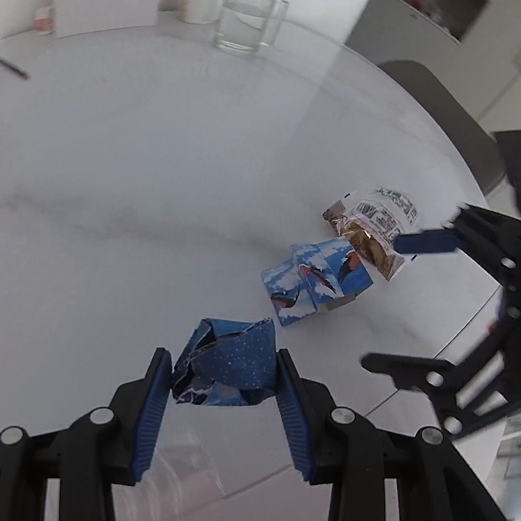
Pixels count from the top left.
Work out how far the pen is from the camera's viewpoint. Answer in a sentence.
Answer:
The camera is 286 millimetres from the pen.
I'm curious how wide the blue paper near (227, 361) is. Tell me briefly.
Answer:
Approximately 35 millimetres.
